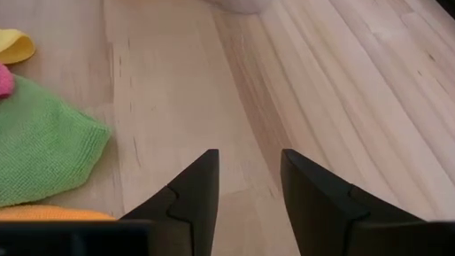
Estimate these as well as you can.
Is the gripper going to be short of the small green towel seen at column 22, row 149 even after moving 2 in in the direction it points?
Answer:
yes
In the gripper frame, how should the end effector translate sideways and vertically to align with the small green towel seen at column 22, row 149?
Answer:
The gripper should go 6.1 in to the left and 1.5 in down.
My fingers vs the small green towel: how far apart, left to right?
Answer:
6.1 in to the left, roughly.
